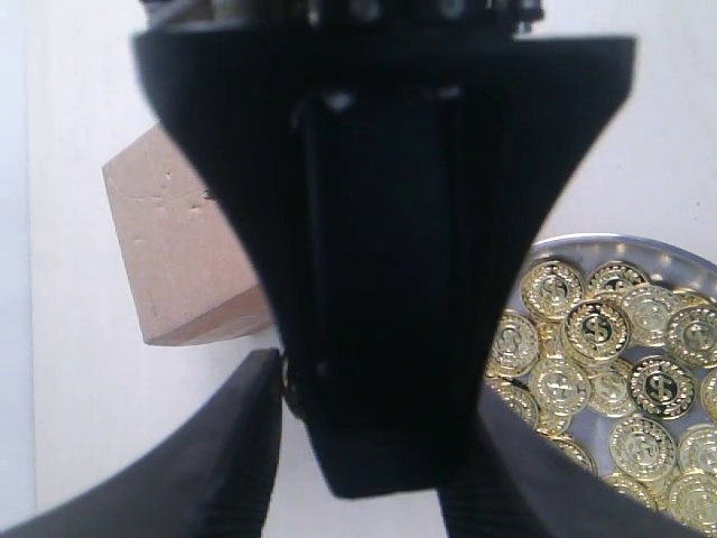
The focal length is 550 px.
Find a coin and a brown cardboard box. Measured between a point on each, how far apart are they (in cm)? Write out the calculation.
Coin: pixel (661, 386), depth ≈ 30.3 cm
Brown cardboard box: pixel (193, 279), depth ≈ 33.7 cm
Offset across the image ≈ 27.1 cm
Depth offset = 33.7 - 30.3 = 3.4 cm
Total distance = sqrt(offset across the image^2 + depth offset^2) = sqrt(27.1^2 + 3.4^2) = 27.3 cm
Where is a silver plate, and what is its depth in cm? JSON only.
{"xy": [673, 268], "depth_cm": 30.3}
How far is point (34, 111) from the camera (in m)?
0.622
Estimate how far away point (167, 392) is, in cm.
48.4
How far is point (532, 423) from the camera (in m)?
0.330
